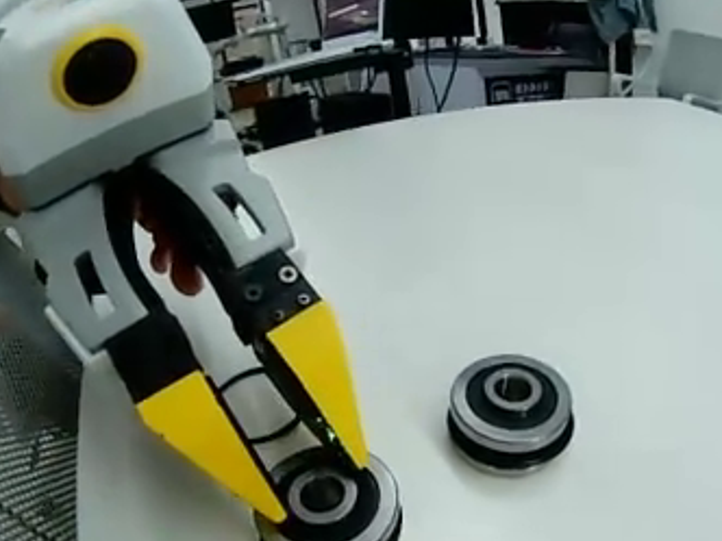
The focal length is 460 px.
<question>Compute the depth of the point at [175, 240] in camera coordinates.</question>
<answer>0.168 meters</answer>
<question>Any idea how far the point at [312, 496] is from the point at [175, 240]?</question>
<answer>0.109 meters</answer>
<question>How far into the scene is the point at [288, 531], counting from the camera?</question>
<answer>0.109 meters</answer>
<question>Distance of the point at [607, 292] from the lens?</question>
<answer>0.221 meters</answer>
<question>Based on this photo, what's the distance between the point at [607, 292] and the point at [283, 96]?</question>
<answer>3.726 meters</answer>
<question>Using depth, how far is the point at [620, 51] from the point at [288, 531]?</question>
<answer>2.714 meters</answer>
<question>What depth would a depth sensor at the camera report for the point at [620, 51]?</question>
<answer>2.005 meters</answer>
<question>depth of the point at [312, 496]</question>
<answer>0.117 meters</answer>
